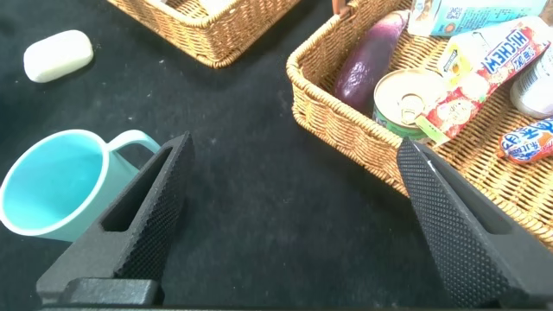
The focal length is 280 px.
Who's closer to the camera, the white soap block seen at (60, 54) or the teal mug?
the teal mug
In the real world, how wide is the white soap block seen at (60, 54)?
about 5.5 centimeters
